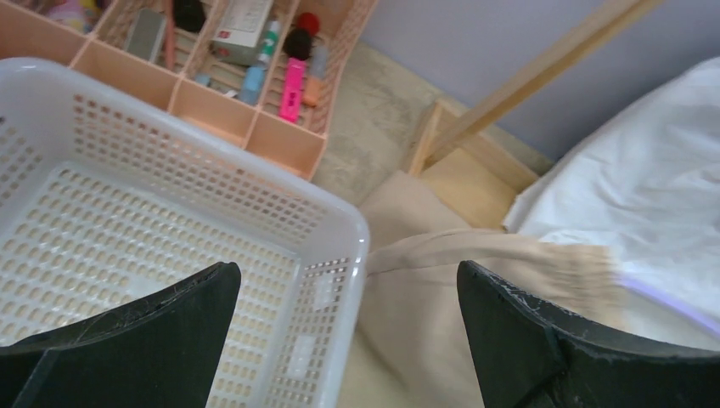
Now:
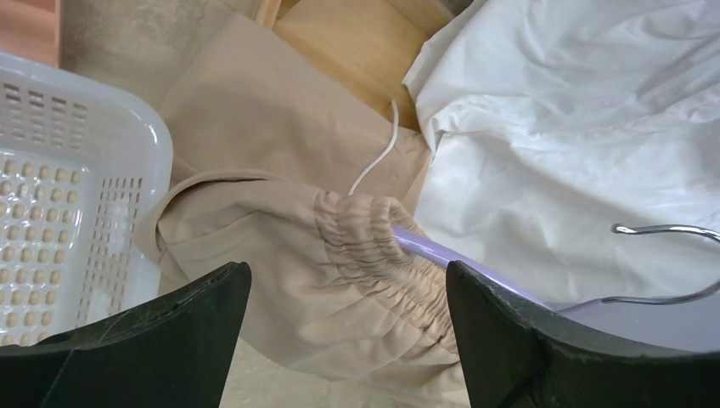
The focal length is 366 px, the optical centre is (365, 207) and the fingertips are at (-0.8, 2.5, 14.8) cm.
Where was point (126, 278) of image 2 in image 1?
[332, 320]
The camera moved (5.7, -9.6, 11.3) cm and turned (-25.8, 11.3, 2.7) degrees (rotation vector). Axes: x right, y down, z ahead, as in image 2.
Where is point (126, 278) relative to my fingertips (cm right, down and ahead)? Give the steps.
Same point in image 1: (332, 320)
Lens distortion: small
With the camera's turn undone = (332, 320) rotated by (25.8, -11.3, -2.7) degrees = (260, 155)
Parallax in x = 260 − 126 = 134 px
Pixels from centre = 260 − 365 = -105 px
Depth = (focal length × move right − pixels from centre × move ahead) ÷ parallax = (366 × 5.7 − (-105) × 11.3) ÷ 134 = (2086.2 − (-1186.5)) ÷ 134 = 3272.7 ÷ 134 = 24.4 cm
Right of the camera ≈ -16.1 cm
Down from the camera ≈ 4.8 cm
Offset = (right, down, depth) − fingertips = (-16.1, 4.8, 24.4) − (-0.8, 2.5, 14.8) = (-15.3, 2.3, 9.6) cm
Between the fingers? no
